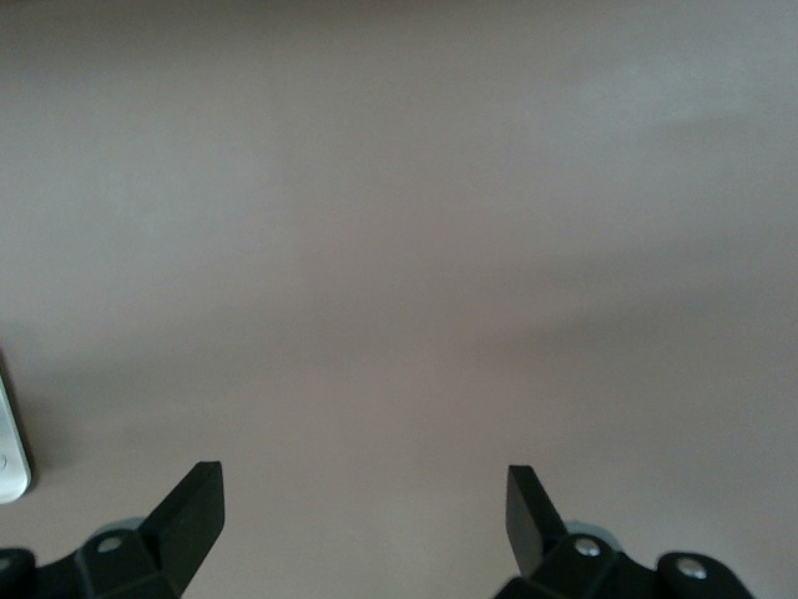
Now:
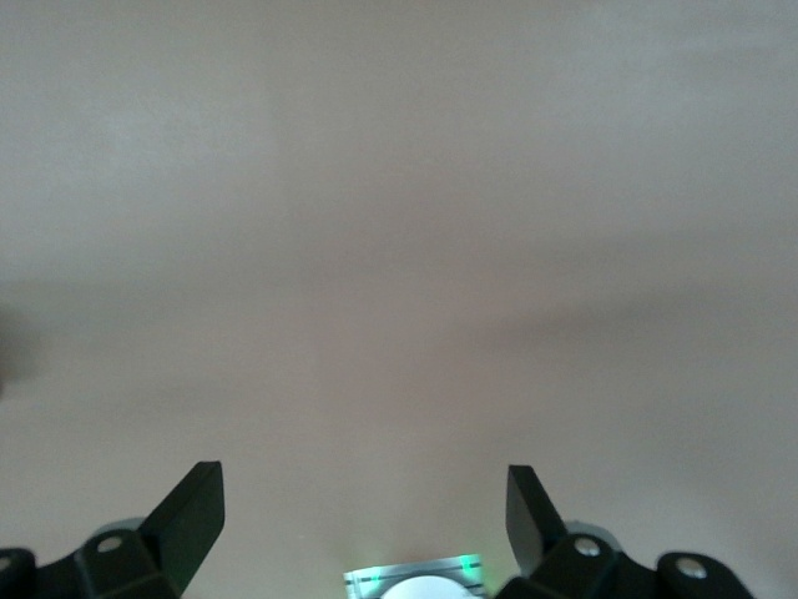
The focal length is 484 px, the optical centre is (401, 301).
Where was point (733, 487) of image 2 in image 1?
[767, 537]
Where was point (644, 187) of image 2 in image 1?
[642, 251]
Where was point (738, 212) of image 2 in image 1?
[735, 268]
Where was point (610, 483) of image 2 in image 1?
[639, 540]
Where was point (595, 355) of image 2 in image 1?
[611, 412]
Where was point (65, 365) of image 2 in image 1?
[100, 454]
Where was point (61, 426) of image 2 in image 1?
[97, 514]
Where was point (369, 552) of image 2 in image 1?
out of view
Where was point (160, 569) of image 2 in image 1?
on the gripper
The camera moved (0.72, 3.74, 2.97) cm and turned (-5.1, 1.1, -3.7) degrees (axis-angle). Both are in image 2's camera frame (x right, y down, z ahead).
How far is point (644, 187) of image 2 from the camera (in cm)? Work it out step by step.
Same point in image 1: (642, 251)
Lens distortion: small
Without the rotation = (642, 251) rotated by (5.1, -1.1, 3.7) degrees = (637, 223)
Shift in y = 223 − 187 = 36 px
Pixels from centre = 223 − 301 = -78 px
Depth = (focal length × move down − pixels from centre × move ahead) / shift = (484 × 3.74 − (-78) × 2.97) / 36 = (1810.16 − (-231.66)) / 36 = 2041.82 / 36 = 56.7 cm
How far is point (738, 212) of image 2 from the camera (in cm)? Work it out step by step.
Same point in image 1: (735, 268)
Lens distortion: small
Without the rotation = (735, 268) rotated by (5.1, -1.1, 3.7) degrees = (727, 246)
Shift in y = 246 − 212 = 34 px
Pixels from centre = 246 − 301 = -55 px
Depth = (focal length × move down − pixels from centre × move ahead) / shift = (484 × 3.74 − (-55) × 2.97) / 34 = (1810.16 − (-163.35)) / 34 = 1973.51 / 34 = 58.0 cm
